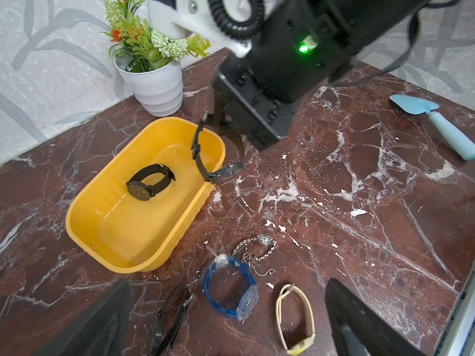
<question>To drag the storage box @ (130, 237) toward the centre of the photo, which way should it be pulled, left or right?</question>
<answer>Right</answer>
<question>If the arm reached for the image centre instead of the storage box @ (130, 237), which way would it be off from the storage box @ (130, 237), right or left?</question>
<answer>Right</answer>
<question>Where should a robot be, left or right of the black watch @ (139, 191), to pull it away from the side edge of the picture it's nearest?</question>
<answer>Right</answer>
